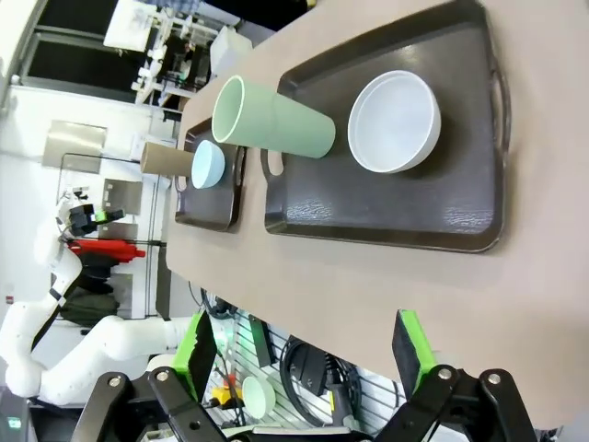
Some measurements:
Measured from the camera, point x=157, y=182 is 4.186m away.
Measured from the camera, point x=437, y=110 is 0.300m away.
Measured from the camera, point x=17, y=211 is 3.095m away.
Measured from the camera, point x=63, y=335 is 3.411m away.
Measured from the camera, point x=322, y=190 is 0.488m away.
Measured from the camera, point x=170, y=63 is 2.782m away.
